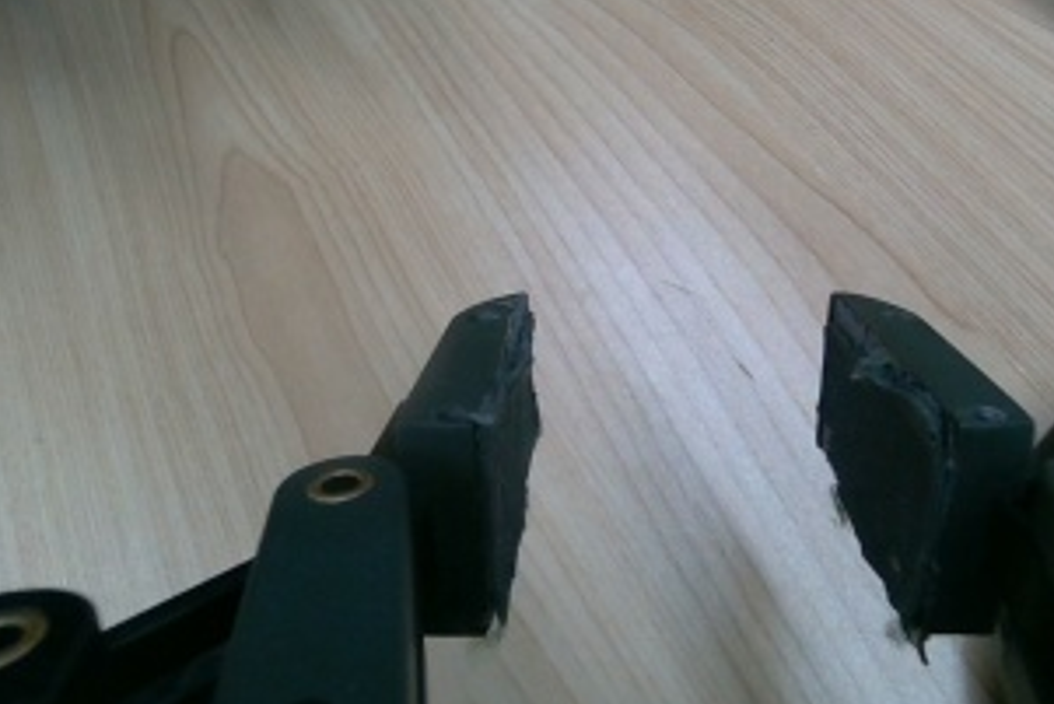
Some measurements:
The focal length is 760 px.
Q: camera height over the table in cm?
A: Approximately 16 cm.
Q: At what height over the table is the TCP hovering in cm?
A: Approximately 5 cm.
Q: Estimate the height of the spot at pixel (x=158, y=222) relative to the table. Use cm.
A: Approximately 0 cm.
